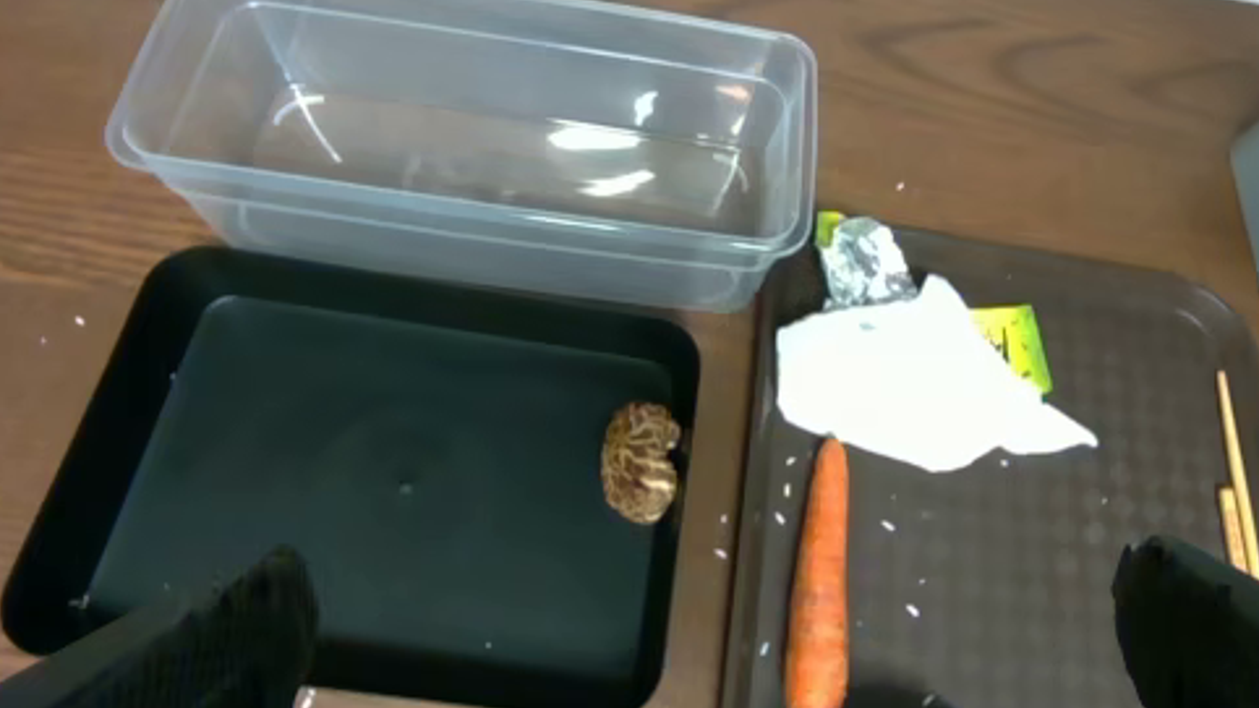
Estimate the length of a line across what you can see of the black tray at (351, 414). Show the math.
Real span ≈ 27.2 cm
Edge pixels: (74, 443), (678, 524)
Span in the image = √((678 − 74)² + (524 − 443)²) = 609 px
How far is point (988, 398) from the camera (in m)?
0.449
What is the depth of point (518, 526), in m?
0.414
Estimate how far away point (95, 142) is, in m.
0.473
